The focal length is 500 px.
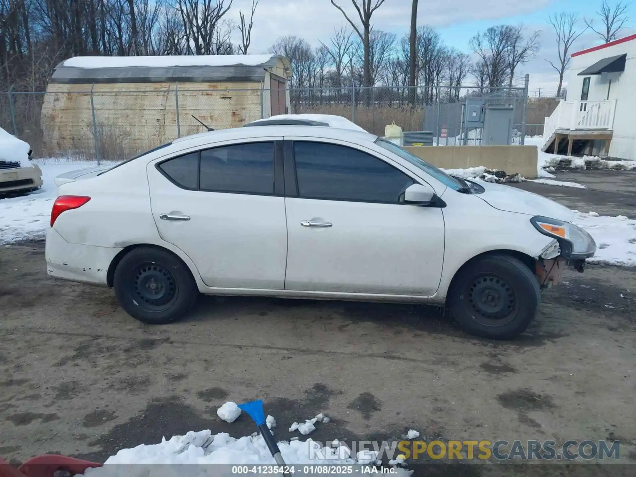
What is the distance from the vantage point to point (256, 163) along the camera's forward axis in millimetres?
4320

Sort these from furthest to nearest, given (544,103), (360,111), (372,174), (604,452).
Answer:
(544,103)
(360,111)
(372,174)
(604,452)

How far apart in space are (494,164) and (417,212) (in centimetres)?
1093

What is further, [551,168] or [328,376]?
[551,168]

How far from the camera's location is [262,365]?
3828mm

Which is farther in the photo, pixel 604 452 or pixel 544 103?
pixel 544 103

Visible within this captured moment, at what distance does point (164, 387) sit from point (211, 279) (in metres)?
1.10

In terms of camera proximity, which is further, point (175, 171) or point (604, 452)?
point (175, 171)

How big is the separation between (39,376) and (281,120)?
22.5ft

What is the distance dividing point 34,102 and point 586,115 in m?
21.0

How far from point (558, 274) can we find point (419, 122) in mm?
17716

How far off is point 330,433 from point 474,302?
178cm

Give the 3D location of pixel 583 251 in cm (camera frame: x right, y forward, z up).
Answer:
(214, 405, -10)

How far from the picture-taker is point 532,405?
328cm

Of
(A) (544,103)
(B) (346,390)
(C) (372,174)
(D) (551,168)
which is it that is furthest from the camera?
(A) (544,103)

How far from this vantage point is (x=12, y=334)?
4.38 metres

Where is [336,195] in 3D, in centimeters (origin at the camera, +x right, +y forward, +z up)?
(15, 417, 36)

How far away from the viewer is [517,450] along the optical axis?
2852 millimetres

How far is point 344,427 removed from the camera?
3051mm

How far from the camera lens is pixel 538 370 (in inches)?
147

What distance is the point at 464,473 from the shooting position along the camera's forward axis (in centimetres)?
268

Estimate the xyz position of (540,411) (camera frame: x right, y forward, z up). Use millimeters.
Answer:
(1418, 3211, -1105)

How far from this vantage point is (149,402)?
3.34 meters
